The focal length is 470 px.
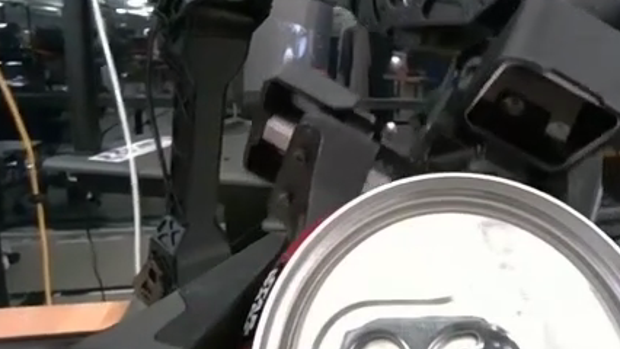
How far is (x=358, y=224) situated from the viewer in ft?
0.25

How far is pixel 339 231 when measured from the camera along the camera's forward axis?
7.4cm

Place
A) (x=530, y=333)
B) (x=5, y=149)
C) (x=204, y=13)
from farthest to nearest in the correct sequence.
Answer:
1. (x=5, y=149)
2. (x=204, y=13)
3. (x=530, y=333)

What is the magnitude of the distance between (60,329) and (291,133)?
1.846ft

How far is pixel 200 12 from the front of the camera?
408mm

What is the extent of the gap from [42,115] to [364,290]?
122.33 inches

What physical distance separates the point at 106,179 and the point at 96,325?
358mm

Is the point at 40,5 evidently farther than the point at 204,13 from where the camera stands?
Yes

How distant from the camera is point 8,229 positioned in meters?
2.22

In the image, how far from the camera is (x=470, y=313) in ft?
0.22

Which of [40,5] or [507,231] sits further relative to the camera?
[40,5]

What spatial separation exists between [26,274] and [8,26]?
4.481 ft

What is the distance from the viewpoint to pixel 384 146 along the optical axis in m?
0.17

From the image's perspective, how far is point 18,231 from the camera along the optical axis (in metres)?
2.23

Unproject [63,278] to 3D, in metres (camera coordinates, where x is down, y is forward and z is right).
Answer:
(0.468, 2.274, -1.097)

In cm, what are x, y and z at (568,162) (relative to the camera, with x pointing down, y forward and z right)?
(-0.4, 15.7, 9.2)

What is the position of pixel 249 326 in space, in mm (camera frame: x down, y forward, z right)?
(24, 77, -9)

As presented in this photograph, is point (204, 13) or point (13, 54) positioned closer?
point (204, 13)

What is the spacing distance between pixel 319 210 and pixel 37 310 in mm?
641

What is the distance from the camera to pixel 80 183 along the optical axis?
3.074 feet

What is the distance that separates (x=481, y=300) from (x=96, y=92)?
1.00 m

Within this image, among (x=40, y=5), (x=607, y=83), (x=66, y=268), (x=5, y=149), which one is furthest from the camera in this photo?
(x=40, y=5)

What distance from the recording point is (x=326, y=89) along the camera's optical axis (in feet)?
0.58
